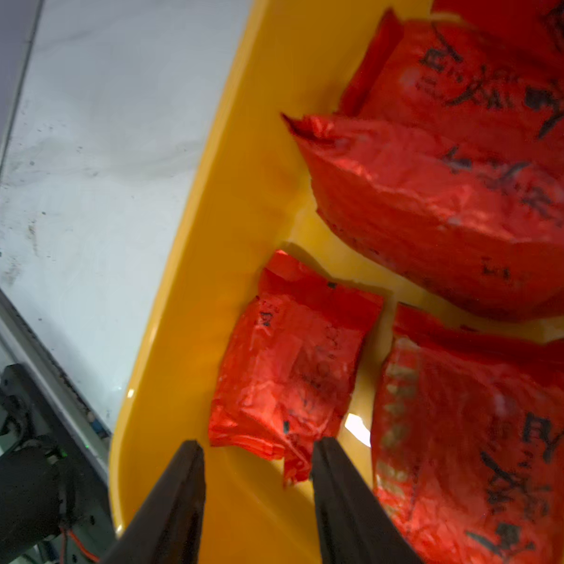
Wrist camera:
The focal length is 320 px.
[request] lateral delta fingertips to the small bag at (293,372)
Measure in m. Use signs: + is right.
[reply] 0.015
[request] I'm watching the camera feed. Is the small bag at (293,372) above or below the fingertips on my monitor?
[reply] above
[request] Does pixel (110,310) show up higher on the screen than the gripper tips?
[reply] yes
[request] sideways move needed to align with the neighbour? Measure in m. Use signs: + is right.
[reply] 0.070
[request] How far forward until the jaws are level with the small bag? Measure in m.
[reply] 0.040
